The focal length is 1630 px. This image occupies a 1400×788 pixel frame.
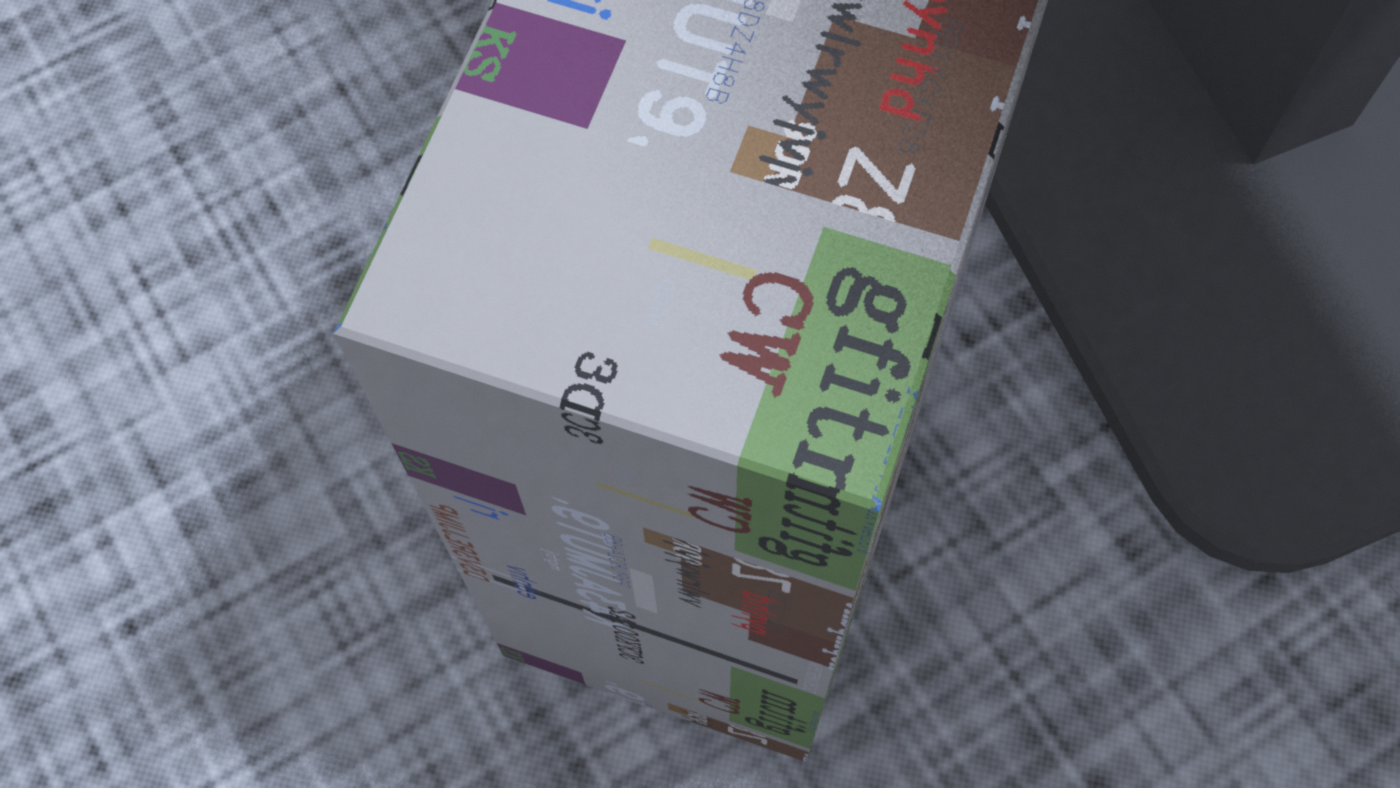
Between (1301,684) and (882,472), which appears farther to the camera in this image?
(1301,684)

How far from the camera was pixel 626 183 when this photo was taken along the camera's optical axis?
186mm

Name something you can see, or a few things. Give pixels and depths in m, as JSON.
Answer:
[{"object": "box", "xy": [683, 324], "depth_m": 0.179}]

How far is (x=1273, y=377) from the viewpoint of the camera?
33.4 centimetres

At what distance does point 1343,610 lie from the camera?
0.325 meters

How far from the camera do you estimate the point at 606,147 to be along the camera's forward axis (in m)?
0.188

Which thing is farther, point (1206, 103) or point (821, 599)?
point (1206, 103)

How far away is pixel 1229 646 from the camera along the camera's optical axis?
32.2 centimetres

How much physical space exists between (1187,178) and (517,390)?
0.720 ft

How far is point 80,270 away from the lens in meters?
0.357

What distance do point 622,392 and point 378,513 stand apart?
171 millimetres

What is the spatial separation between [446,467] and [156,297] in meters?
0.168

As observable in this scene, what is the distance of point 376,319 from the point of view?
180 mm

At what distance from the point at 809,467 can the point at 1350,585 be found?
0.197 metres

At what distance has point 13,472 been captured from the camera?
339mm

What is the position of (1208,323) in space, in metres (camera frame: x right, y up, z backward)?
(0.106, 0.015, -0.338)

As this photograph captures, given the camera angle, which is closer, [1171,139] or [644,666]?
[644,666]

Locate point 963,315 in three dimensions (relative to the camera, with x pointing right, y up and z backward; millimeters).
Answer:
(57, 17, -351)
